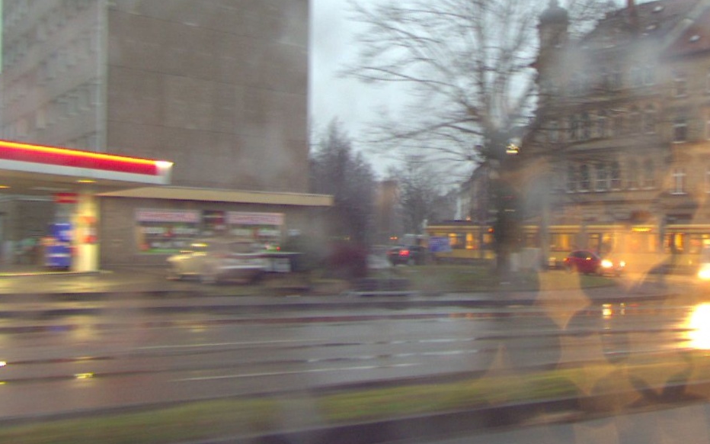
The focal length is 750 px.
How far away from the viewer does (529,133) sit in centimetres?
3050

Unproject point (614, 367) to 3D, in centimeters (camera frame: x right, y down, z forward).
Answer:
(251, 135, 719)

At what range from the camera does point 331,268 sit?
24.6m

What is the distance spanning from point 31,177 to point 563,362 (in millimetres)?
28086

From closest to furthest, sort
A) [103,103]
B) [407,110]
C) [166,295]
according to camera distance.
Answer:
[166,295], [407,110], [103,103]

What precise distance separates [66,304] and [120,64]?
23915 millimetres

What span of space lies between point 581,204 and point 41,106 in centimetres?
4242

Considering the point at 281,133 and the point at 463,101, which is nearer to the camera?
the point at 463,101

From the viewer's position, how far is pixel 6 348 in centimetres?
1026

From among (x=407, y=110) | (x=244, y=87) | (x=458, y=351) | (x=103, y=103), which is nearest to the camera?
(x=458, y=351)

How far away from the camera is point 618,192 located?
60840mm

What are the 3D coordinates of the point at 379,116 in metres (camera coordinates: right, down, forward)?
(1.06, -4.36, 32.41)

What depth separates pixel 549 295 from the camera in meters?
24.0

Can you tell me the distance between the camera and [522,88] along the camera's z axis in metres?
28.9

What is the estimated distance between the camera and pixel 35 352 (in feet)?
33.0

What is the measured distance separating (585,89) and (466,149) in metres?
6.11

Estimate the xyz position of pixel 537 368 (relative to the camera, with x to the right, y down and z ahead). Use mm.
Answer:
(1780, 1373, 7259)

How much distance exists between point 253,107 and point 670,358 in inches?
1510

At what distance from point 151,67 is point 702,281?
28.9 metres

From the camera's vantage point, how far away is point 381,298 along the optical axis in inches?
859

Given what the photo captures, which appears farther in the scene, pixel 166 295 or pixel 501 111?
pixel 501 111

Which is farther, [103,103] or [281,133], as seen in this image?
[281,133]

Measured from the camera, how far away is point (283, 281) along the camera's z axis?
22882mm
